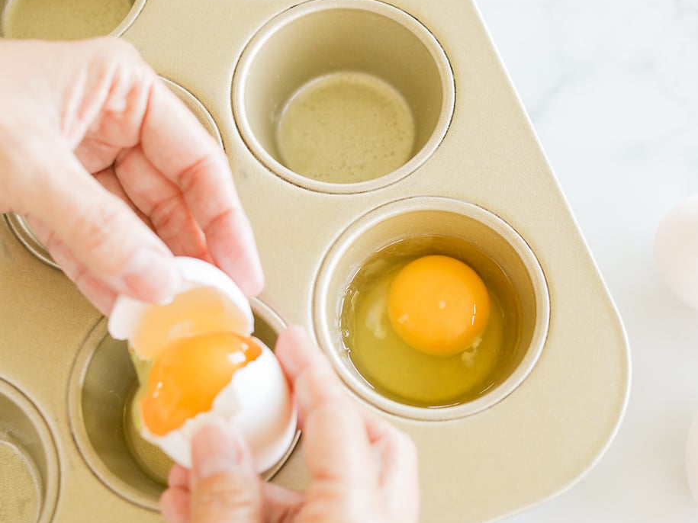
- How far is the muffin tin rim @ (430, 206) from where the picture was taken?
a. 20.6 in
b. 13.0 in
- b
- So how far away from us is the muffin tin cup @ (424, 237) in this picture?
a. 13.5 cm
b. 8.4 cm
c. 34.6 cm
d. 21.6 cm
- c
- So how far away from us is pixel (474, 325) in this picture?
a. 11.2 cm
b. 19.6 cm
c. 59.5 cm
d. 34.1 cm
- d
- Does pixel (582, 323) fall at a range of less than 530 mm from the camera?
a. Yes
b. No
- a
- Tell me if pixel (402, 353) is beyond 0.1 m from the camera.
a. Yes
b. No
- a
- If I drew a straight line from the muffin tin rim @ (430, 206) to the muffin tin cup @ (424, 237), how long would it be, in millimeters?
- 18 mm
